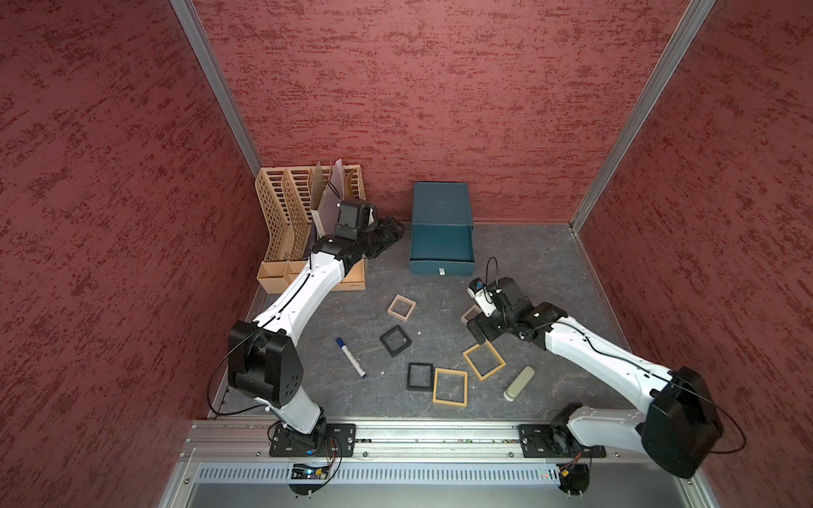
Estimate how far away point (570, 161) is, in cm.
105.2
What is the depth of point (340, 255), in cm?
58.2
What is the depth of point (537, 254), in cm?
114.5
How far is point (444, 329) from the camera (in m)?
0.952
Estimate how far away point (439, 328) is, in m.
0.954
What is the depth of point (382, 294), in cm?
102.7
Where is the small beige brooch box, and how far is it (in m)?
(402, 308), 0.990 m
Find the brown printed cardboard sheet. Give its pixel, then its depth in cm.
(317, 180), 96.5 cm
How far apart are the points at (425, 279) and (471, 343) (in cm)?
26.6
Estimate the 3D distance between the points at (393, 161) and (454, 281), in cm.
46.1
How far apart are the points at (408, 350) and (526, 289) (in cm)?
46.9
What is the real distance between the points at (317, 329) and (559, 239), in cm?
93.9
